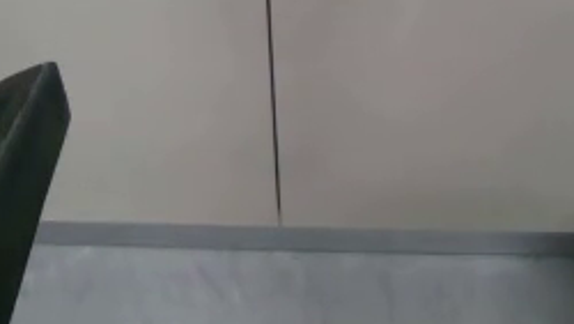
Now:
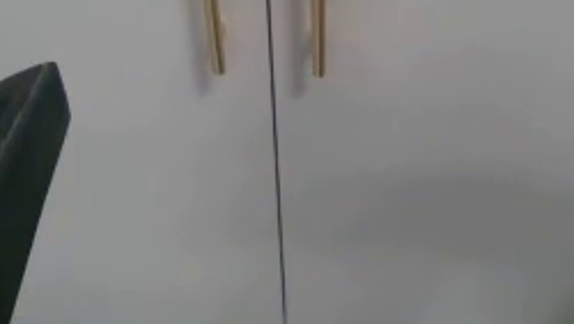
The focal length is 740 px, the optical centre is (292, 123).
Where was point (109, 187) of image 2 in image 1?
[60, 6]
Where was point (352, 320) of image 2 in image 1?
[359, 203]
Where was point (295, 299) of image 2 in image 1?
[290, 174]
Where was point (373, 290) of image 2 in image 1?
[384, 159]
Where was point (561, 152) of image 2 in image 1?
out of view
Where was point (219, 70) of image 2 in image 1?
out of view
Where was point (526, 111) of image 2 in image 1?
out of view
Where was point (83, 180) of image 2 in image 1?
out of view
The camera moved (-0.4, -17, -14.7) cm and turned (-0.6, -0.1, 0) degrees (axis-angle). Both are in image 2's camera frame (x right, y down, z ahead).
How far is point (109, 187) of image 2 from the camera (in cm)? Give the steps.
In image 1: (60, 6)
Lens distortion: small
Without the rotation = (60, 6) rotated by (0.6, 0.1, 0) degrees = (61, -2)
Shift in y = -2 − 187 = -189 px
Pixels from centre = -2 − 123 = -125 px
Depth = (focal length × move down − pixels from centre × move ahead) ÷ shift = (740 × (-17) − (-125) × (-14.7)) ÷ (-189) = (-12580 − 1837.5) ÷ (-189) = -14417.5 ÷ (-189) = 76.3 cm
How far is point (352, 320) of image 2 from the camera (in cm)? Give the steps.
In image 1: (359, 203)
Lens distortion: small
Without the rotation = (359, 203) rotated by (0.6, 0.1, 0) degrees = (360, 195)
Shift in y = 195 − 320 = -125 px
Pixels from centre = 195 − 123 = 72 px
Depth = (focal length × move down − pixels from centre × move ahead) ÷ shift = (740 × (-17) − 72 × (-14.7)) ÷ (-125) = (-12580 − (-1058.4)) ÷ (-125) = -11521.6 ÷ (-125) = 92.2 cm
